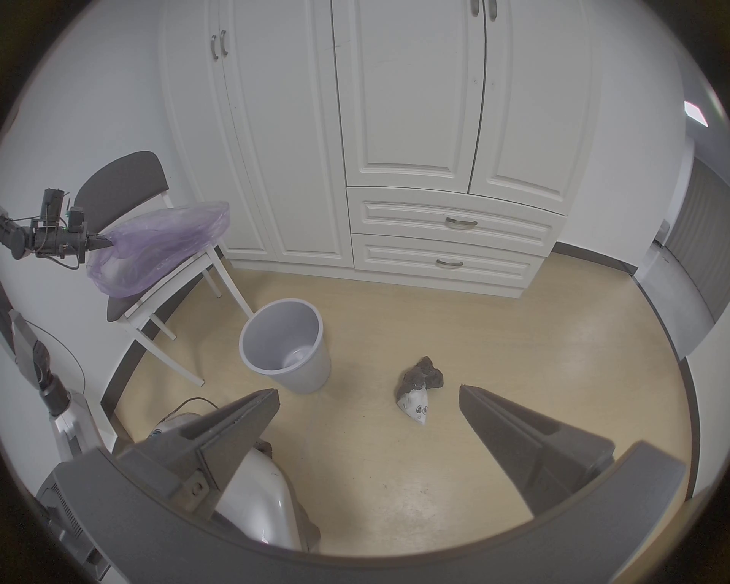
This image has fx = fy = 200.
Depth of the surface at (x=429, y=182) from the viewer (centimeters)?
around 55.3 cm

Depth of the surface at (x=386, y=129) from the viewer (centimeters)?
around 46.5 cm

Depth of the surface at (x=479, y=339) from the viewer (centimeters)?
around 68.4 cm

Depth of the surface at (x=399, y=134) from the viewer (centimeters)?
around 47.0 cm

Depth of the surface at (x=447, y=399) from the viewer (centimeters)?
around 54.6 cm

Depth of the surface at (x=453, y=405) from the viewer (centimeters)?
around 53.2 cm

